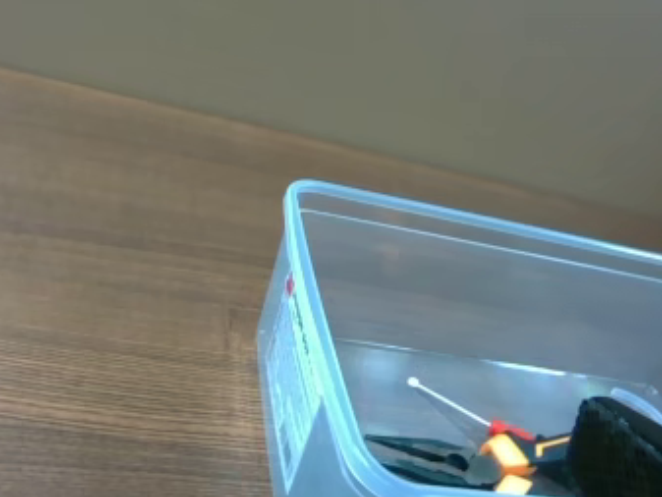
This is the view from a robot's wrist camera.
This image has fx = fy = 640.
Robot, how far forward along the tool axis is the container at (533,317) from your fingertips in meters?
Answer: Approx. 0.254 m.
From the wrist camera view, is the container at (533,317) on the gripper's left side?
Answer: Nope.
